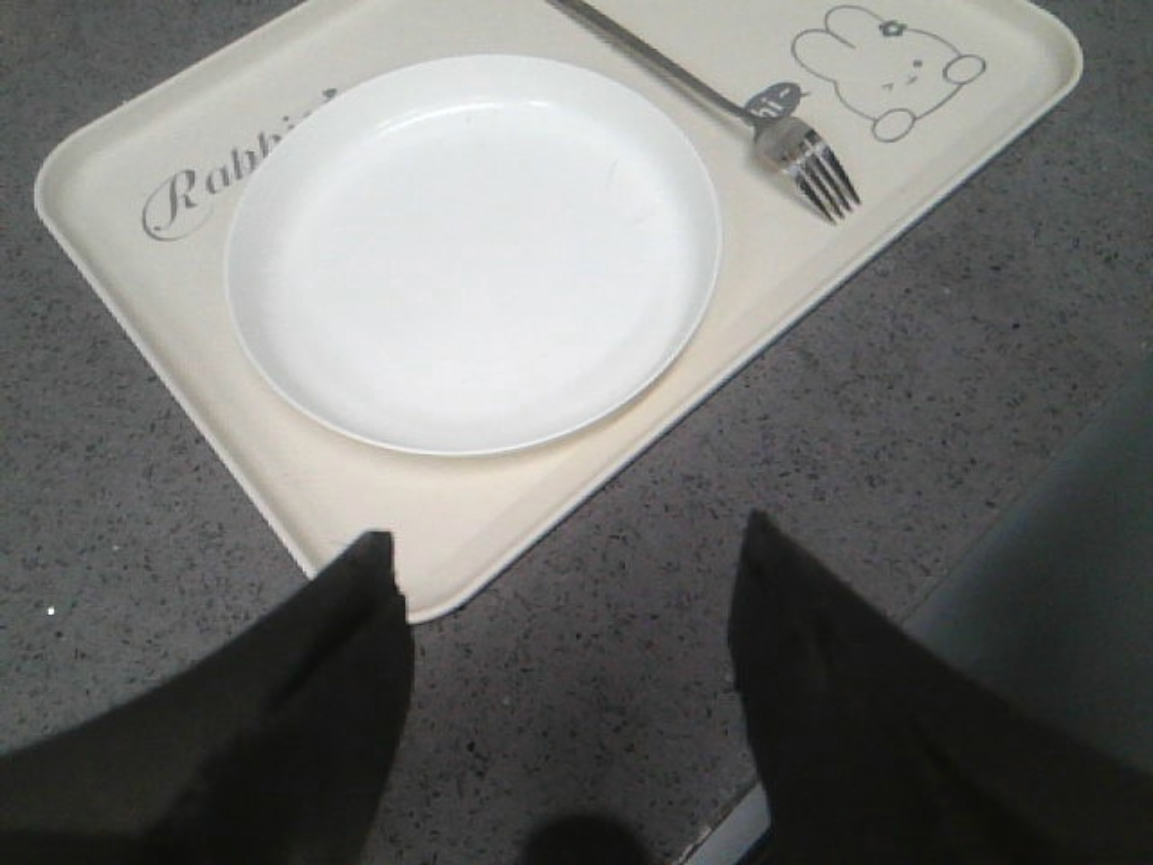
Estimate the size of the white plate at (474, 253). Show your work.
Physical span ≈ 18.2 cm
Edge pixels: (227, 254), (717, 254)
Span in the image = 717 - 227 = 490 px
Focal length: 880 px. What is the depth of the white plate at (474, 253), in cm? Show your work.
Depth = focal length × physical span / span in the image = 880 × 18.2 / 490 = 32.7 cm
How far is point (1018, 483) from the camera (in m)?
0.29
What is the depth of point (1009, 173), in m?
0.36
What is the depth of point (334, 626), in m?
0.09
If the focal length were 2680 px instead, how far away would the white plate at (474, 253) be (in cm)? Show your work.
Depth = focal length × physical span / span in the image = 2680 × 18.2 / 490 = 99.5 cm
